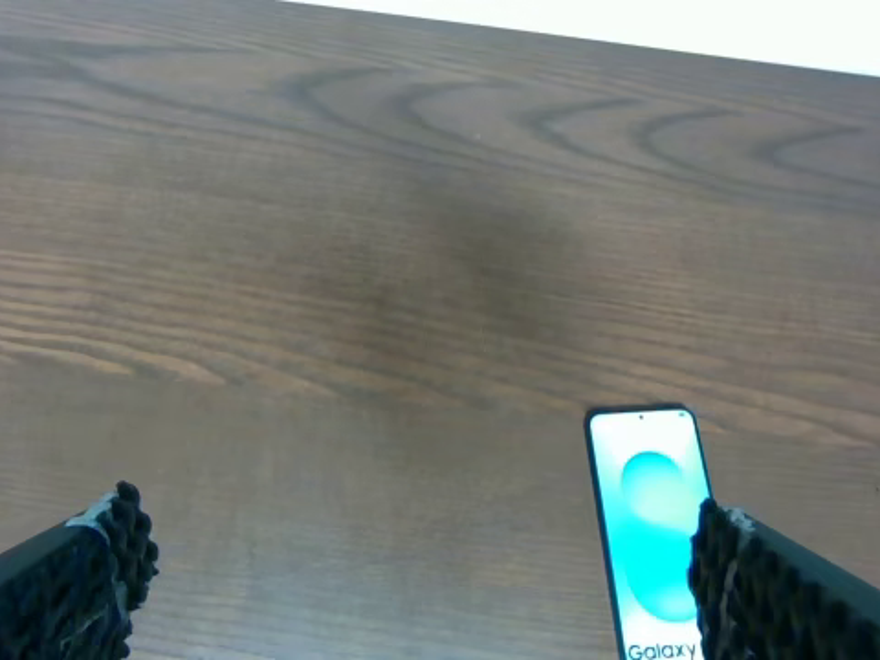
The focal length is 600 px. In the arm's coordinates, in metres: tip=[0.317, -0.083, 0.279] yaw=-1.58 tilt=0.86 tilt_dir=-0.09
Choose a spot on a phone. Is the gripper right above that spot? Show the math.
Phone: pixel (651, 486)
Where the gripper would land: (380, 573)
Offset right in the image ≈ 0.174 m
Offset up in the image ≈ 0.054 m
Image right, in the arm's axes = (cos(yaw), sin(yaw)) = (cos(-1.58), sin(-1.58)) = (-0.009, -1.000)
Image up, in the arm's axes = (-sin(yaw), cos(yaw)) = (1.000, -0.009)
Move = offset right × image right + offset up × image up = 0.174 × (-0.009, -1.000) + 0.054 × (1.000, -0.009) = (0.052, -0.174) m
New position = tip + move = (0.317, -0.083) + (0.052, -0.174) = (0.369, -0.257) m
Length of the move = √(0.052² + (-0.174)²) = 0.182 m
Lined up (within 0.02 m)? 0.182 ≥ 0.02, so no
